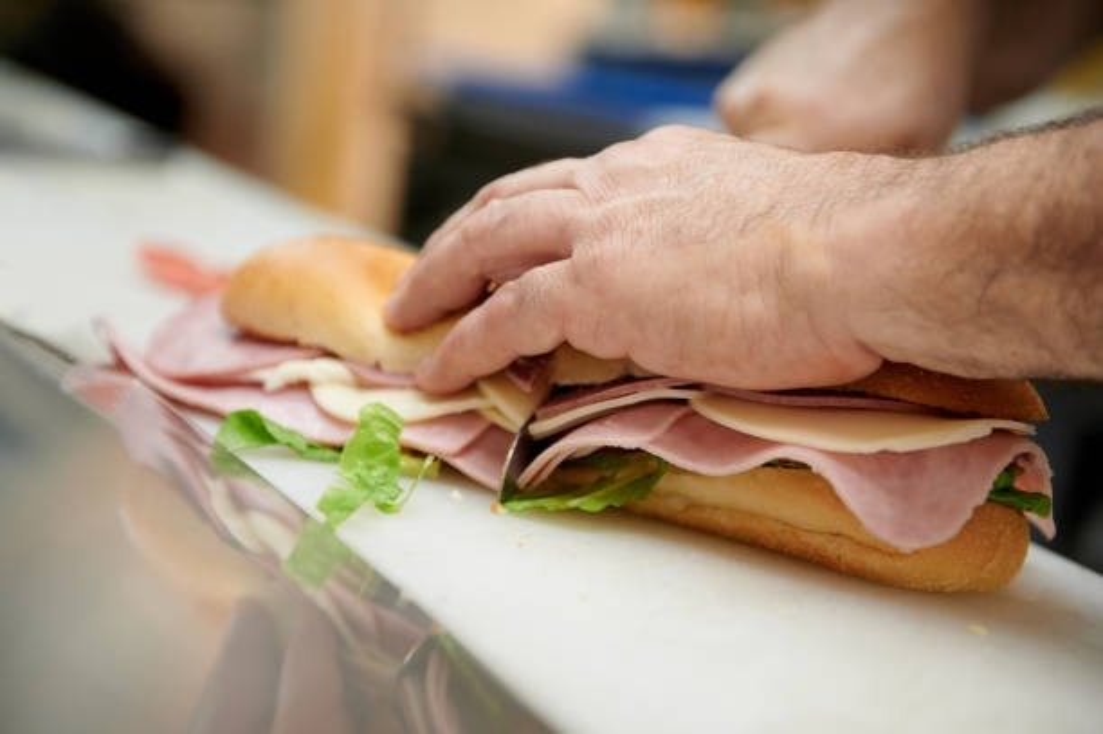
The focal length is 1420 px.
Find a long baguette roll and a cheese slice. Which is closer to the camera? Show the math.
Long baguette roll: at (366, 278), depth ≈ 42.9 cm
Cheese slice: at (846, 426), depth ≈ 35.9 cm
Compare the depths: 35.9 < 42.9
Closer: cheese slice
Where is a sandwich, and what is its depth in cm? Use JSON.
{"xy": [633, 424], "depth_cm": 37.5}
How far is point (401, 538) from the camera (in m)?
0.36
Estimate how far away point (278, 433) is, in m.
0.39
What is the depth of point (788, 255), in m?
0.35
